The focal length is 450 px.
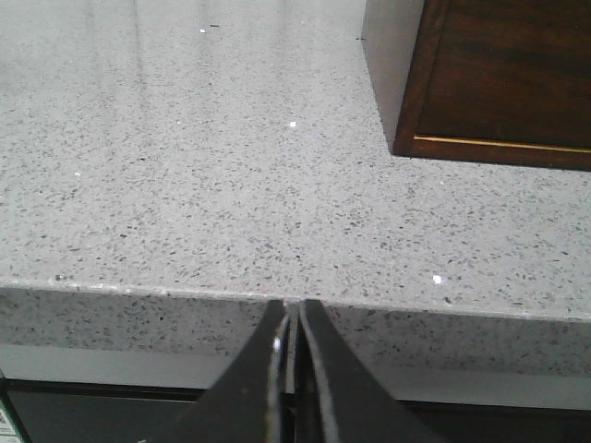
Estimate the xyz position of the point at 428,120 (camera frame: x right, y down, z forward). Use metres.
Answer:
(0.079, -0.049, 0.272)

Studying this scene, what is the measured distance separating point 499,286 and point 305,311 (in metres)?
0.123

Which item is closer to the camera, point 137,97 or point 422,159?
point 422,159

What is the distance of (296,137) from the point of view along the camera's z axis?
0.298 m

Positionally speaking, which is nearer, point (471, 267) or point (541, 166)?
point (471, 267)

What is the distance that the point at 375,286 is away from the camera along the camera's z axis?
0.192 meters

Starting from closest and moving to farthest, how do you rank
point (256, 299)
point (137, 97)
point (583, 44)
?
1. point (256, 299)
2. point (583, 44)
3. point (137, 97)

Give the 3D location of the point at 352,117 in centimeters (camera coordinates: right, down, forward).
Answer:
(4.1, -6.2, 32.9)

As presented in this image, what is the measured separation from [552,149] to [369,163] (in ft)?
0.359

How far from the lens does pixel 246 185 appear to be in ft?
0.814

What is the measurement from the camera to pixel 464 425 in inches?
9.15

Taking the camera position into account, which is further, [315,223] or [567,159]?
[567,159]

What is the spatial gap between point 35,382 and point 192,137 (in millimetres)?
156

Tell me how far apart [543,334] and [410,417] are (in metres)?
0.150

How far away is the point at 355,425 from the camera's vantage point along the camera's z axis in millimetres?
65

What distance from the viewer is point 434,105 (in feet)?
0.875

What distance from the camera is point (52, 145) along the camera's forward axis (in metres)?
0.272

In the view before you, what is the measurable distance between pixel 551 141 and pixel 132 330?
253mm

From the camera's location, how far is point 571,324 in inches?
7.33

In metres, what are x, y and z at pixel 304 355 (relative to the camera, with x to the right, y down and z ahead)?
(0.002, 0.031, 0.094)

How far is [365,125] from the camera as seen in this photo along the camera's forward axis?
0.318m

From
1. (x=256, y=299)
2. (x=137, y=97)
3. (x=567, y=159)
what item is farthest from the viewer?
(x=137, y=97)

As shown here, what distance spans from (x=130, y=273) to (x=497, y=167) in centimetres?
21.4
